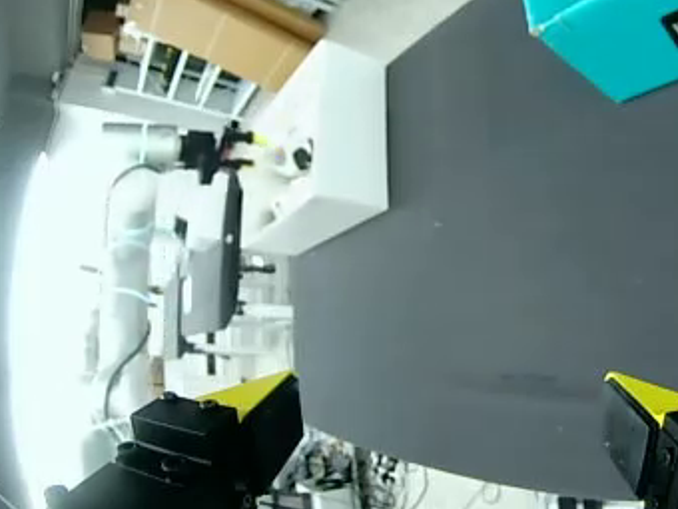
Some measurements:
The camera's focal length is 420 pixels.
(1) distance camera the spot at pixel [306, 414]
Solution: Roughly 0.908 m from the viewpoint.
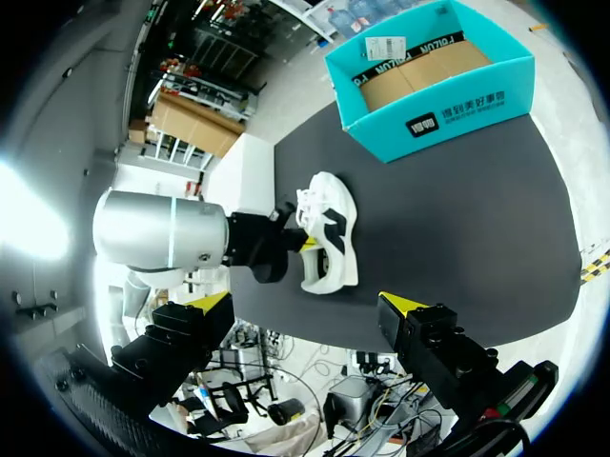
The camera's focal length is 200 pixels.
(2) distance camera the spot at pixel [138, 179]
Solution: Roughly 3.638 m from the viewpoint.
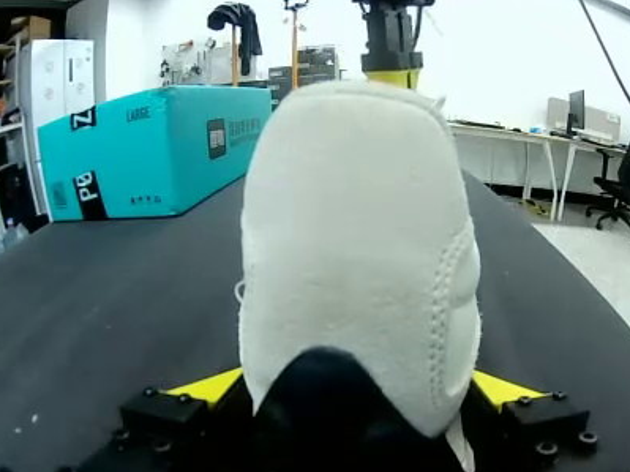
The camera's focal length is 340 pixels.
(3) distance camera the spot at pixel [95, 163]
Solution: Roughly 0.371 m from the viewpoint.
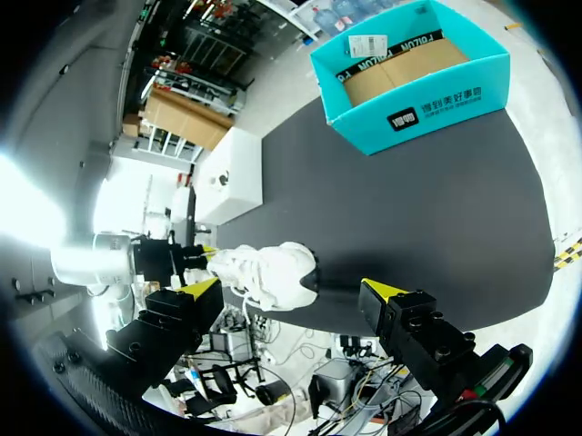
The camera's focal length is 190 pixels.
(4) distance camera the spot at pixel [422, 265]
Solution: Roughly 0.297 m from the viewpoint.
